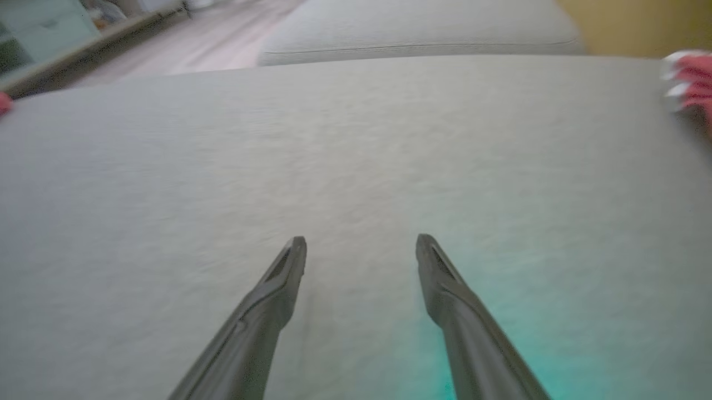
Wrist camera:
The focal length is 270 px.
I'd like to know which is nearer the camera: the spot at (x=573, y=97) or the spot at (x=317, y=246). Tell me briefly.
The spot at (x=317, y=246), it seems.
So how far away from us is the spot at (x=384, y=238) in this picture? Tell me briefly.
Roughly 12.1 cm.
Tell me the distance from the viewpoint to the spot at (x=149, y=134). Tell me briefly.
Roughly 20.5 cm.
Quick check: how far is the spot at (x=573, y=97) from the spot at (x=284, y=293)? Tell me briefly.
Roughly 22.9 cm.
